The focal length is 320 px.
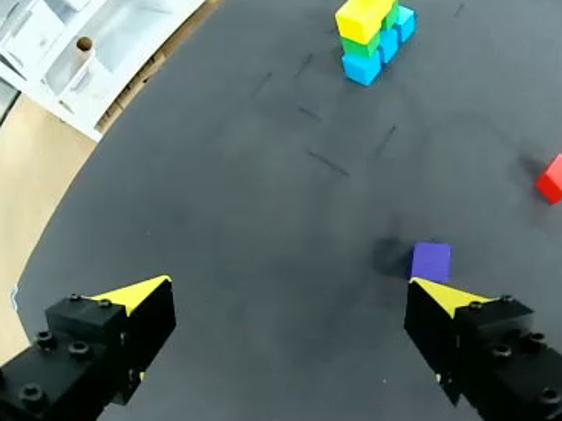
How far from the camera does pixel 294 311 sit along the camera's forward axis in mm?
282

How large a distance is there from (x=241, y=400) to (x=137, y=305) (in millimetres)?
242

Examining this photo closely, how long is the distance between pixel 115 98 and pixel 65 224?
1311 mm

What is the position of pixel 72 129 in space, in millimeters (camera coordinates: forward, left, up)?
(1599, 1256, 441)

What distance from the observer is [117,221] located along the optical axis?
374 millimetres

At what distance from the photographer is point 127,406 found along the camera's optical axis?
11.85 inches

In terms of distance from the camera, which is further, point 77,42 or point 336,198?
point 77,42

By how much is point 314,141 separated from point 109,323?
28.0 centimetres

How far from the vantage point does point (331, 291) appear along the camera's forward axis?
0.277 metres

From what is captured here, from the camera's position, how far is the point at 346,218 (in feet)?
0.951

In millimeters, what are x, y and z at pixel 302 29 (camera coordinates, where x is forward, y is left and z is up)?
(367, -27, 231)

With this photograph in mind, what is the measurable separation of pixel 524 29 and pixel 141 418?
65.7cm

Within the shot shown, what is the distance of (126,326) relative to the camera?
0.078m

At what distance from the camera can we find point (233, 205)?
329mm

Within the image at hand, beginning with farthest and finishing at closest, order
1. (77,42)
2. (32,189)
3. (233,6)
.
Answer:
(32,189) → (77,42) → (233,6)

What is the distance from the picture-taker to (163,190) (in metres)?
0.363

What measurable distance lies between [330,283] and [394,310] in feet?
0.202

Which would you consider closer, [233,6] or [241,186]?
[241,186]

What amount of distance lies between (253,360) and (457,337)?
0.243 m

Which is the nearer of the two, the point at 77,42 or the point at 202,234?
the point at 202,234

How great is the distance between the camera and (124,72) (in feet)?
4.412

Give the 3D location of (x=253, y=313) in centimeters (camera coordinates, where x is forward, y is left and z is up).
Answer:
(29.3, 2.6, -9.7)

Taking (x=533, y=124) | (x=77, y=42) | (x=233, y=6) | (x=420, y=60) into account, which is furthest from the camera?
(x=77, y=42)
